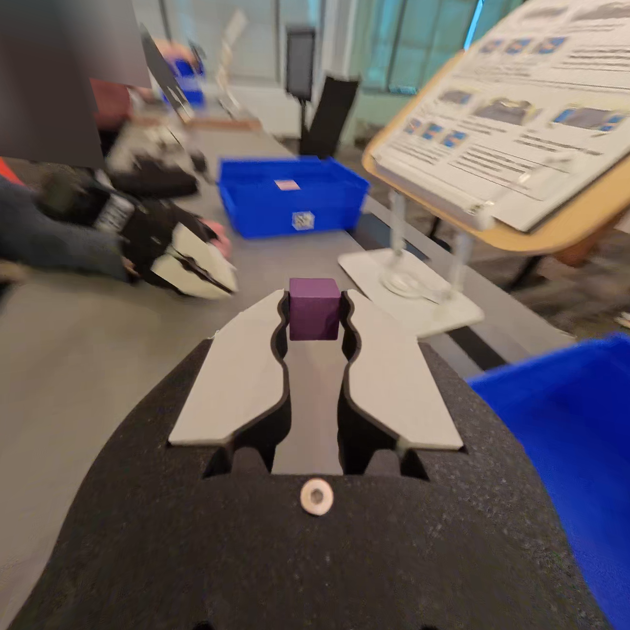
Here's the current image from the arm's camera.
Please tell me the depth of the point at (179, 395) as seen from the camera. 7.2 cm
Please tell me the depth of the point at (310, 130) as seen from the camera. 150.8 cm
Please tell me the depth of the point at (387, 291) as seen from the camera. 44.4 cm
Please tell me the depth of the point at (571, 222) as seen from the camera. 23.0 cm
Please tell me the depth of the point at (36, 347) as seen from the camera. 30.9 cm
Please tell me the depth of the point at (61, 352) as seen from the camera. 30.7 cm
